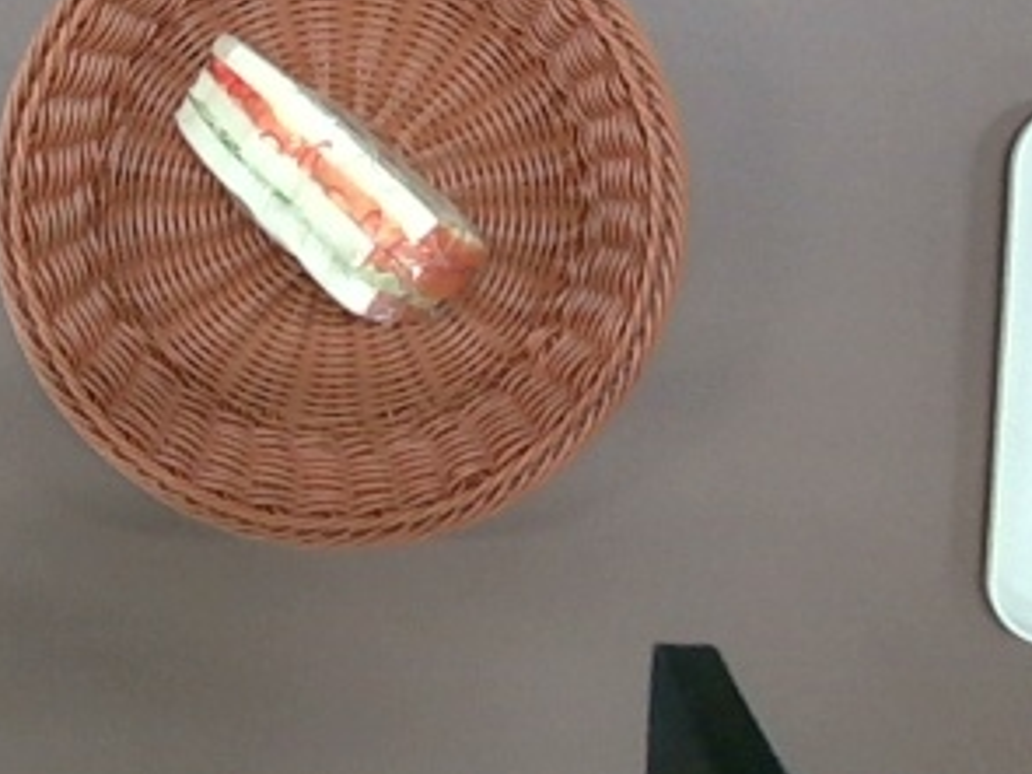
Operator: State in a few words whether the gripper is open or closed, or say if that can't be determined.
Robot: can't tell; only one dark part visible
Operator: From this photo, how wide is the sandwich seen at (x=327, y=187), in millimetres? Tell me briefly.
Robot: 56 mm wide.
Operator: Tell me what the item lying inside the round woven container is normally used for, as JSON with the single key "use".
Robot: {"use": "eating"}
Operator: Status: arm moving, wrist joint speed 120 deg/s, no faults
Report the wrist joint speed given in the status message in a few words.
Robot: 120 deg/s
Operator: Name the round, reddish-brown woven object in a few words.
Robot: a wicker basket
